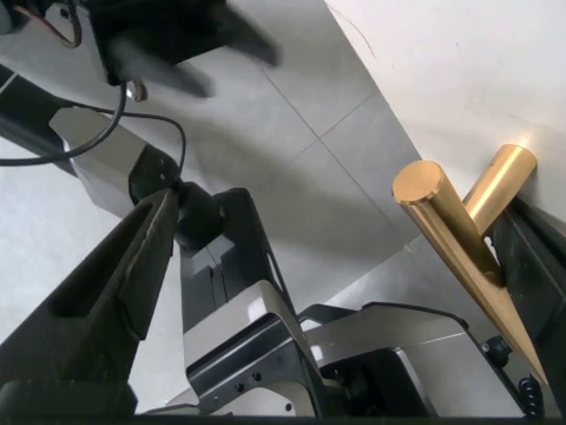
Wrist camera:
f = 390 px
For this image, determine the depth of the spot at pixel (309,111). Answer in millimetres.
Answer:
639 millimetres
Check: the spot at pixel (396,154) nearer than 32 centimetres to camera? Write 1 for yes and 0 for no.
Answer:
0
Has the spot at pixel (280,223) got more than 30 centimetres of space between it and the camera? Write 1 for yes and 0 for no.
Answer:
1
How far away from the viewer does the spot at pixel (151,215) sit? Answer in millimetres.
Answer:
118 millimetres
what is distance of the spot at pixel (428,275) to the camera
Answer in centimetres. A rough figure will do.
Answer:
85 centimetres
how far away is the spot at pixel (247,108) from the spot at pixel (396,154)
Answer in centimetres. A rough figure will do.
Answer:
30 centimetres
